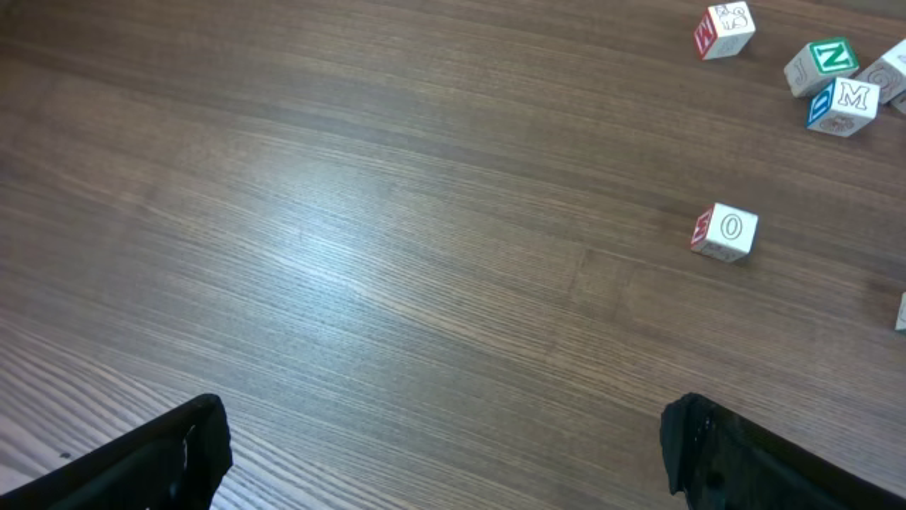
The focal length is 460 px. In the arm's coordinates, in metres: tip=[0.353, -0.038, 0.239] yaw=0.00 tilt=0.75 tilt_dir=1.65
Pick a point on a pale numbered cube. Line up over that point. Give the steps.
Pale numbered cube: pixel (826, 61)
Spot straight below the gripper: (478, 402)
Error right in the image ~ 0.282 m
Error up in the image ~ 0.261 m
Image right, in the arm's axes = (cos(yaw), sin(yaw)) = (cos(0.00), sin(0.00)) = (1.000, 0.000)
Image up, in the arm's axes = (-sin(yaw), cos(yaw)) = (0.000, 1.000)
Move = error right * image right + error up * image up = 0.282 * (1.000, 0.000) + 0.261 * (0.000, 1.000) = (0.282, 0.261) m
New position = tip + move = (0.353, -0.038) + (0.282, 0.261) = (0.635, 0.223) m
Distance to move = sqrt(0.282**2 + 0.261**2) = 0.384 m
Lined up before the move (within 0.02 m)? 0.384 >= 0.02, so no
